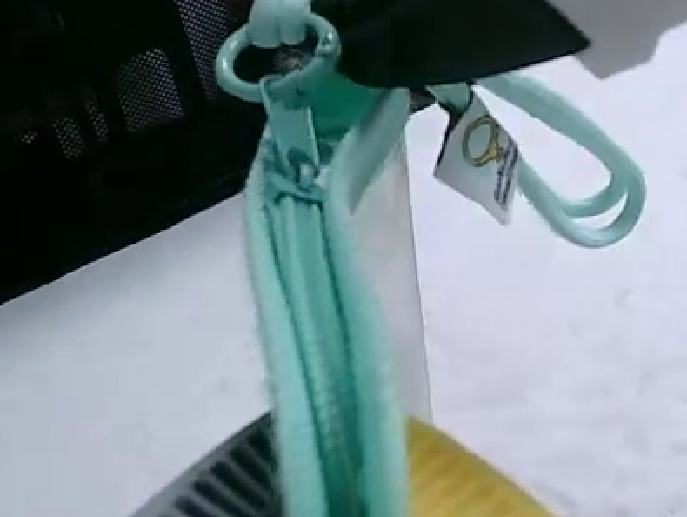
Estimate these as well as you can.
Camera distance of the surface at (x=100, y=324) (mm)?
467 millimeters.
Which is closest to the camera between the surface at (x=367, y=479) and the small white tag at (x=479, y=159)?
The surface at (x=367, y=479).
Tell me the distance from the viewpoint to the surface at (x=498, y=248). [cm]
45.3 centimeters.
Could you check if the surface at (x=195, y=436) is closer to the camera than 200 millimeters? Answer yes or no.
No.
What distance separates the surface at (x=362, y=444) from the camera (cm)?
10.9 centimeters.
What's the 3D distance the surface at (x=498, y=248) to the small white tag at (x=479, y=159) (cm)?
25.3 centimeters.
